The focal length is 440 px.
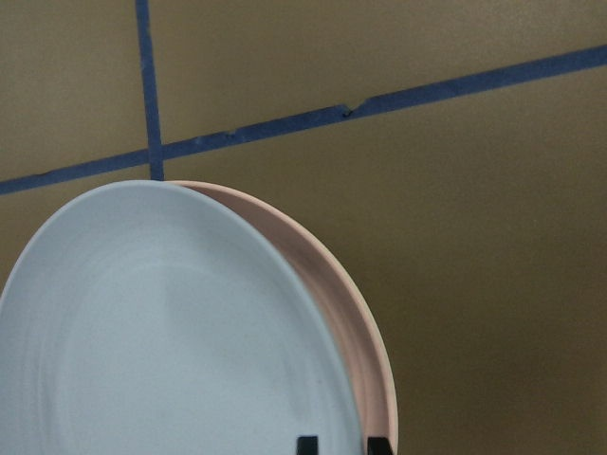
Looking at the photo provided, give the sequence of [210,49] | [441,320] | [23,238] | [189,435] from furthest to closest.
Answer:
[23,238], [210,49], [441,320], [189,435]

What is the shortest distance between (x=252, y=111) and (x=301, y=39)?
5.1cm

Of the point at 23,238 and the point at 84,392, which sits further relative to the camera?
the point at 23,238

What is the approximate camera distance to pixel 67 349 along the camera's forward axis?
0.230 meters

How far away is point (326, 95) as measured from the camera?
0.251 metres

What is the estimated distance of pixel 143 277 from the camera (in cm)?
21.9

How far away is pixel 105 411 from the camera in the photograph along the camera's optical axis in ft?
0.737

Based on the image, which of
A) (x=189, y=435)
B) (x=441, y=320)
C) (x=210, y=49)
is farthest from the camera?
(x=210, y=49)

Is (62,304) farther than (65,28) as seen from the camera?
No

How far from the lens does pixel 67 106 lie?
12.27 inches

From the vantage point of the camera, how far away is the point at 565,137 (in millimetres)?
213

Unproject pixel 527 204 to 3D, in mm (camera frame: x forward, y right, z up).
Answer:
(217, 110, 11)

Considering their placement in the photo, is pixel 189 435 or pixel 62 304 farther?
pixel 62 304

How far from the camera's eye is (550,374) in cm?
21.0

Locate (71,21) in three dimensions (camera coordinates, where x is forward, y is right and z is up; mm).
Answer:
(316, -169, 148)

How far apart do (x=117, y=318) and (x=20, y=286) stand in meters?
0.054

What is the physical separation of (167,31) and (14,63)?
0.137 metres

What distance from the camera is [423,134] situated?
0.234 meters

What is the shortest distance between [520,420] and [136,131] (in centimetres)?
27.9

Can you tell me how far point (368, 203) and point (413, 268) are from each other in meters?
0.043

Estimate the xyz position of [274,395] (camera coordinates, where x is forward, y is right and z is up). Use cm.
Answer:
(19.9, -1.4, -7.7)

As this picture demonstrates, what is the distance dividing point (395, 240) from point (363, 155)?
0.163 feet

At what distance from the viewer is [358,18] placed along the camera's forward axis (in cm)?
24.8
